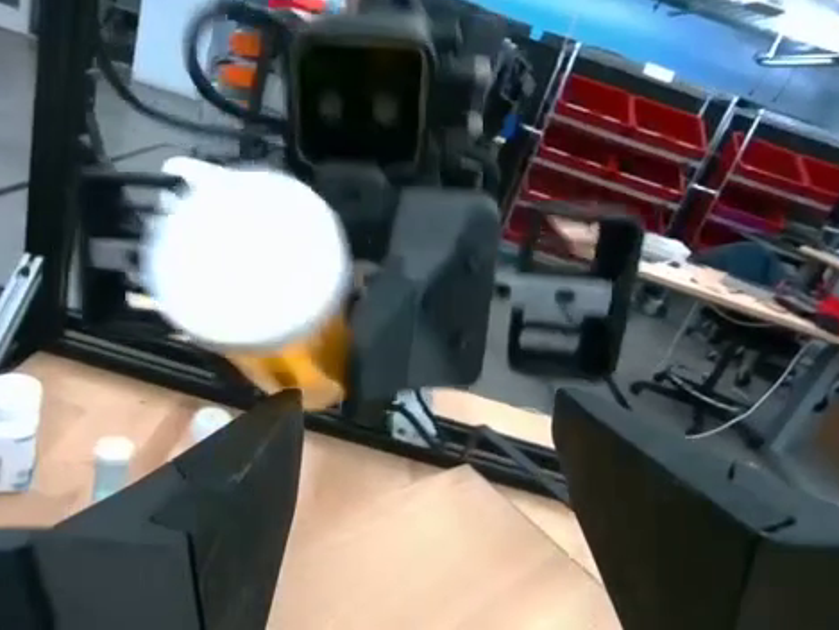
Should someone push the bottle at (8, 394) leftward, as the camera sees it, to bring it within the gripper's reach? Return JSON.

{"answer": "no"}

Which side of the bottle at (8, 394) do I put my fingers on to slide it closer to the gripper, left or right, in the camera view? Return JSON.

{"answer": "left"}

